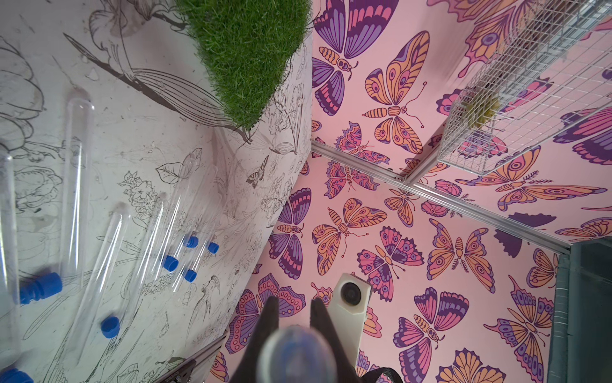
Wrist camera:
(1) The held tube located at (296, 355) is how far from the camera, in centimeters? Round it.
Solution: 6 cm
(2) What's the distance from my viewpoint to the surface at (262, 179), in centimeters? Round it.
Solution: 52 cm
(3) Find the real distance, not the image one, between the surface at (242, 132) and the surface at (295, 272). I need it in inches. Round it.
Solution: 22 in
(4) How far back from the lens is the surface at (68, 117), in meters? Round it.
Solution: 0.14 m
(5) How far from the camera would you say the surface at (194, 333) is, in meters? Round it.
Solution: 0.48 m
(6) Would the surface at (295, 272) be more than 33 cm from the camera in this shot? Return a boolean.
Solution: True
